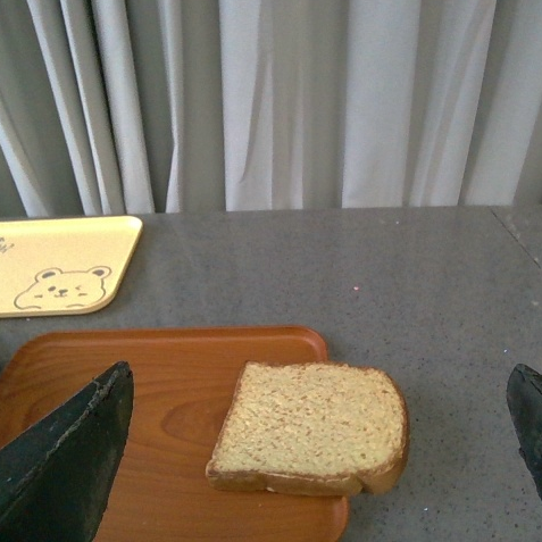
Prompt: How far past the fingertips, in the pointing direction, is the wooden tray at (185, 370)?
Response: Approx. 25 cm.

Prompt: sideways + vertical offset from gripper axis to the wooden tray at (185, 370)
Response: 10 cm left; 23 cm down.

